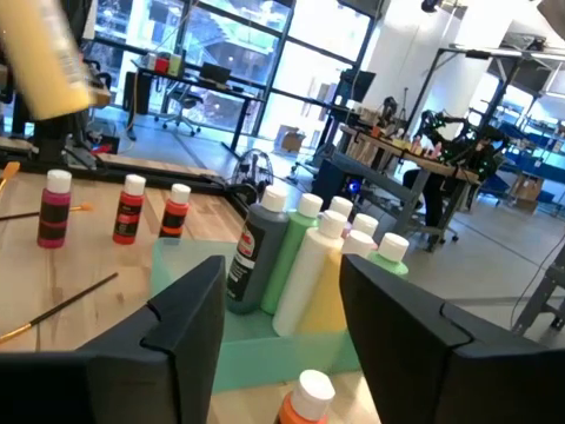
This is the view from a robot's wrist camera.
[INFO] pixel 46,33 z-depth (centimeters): 29.0
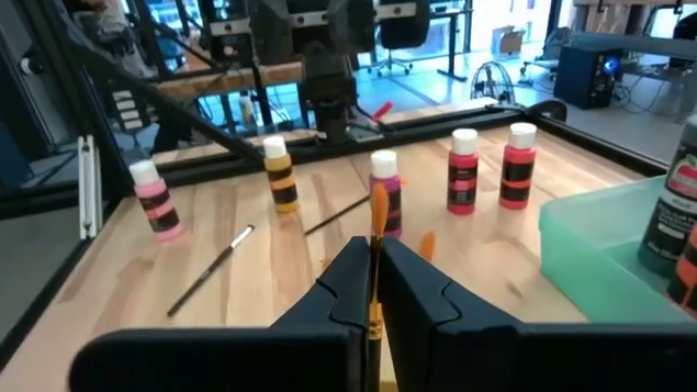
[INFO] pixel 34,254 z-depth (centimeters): 46.5
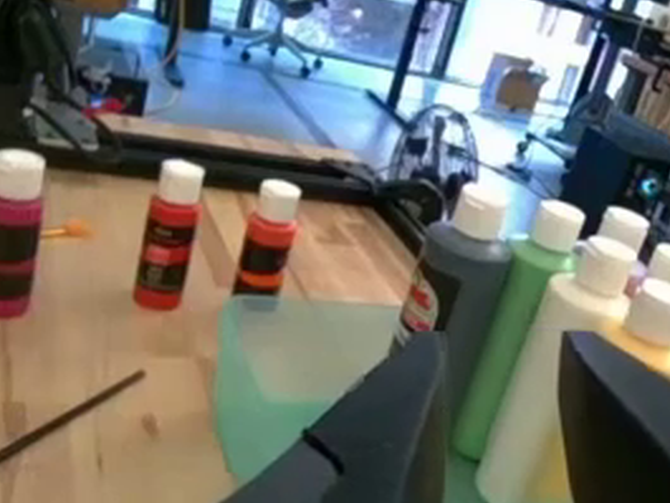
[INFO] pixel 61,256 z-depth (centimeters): 61.5
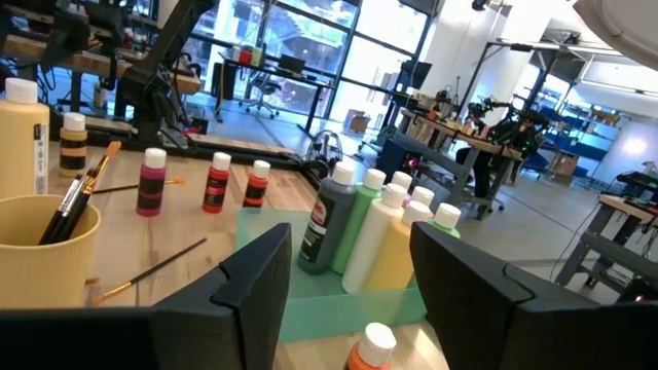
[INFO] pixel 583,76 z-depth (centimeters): 502.2
